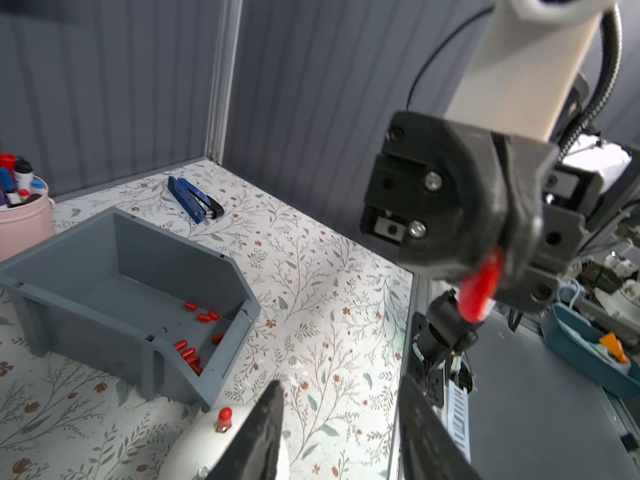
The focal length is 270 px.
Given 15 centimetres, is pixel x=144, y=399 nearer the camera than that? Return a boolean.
false
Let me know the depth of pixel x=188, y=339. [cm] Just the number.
42.0
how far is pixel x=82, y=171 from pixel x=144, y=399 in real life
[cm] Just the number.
48.0
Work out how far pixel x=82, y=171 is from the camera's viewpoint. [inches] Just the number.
23.0
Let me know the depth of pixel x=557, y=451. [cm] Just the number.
46.8
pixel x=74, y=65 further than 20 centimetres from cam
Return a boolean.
true
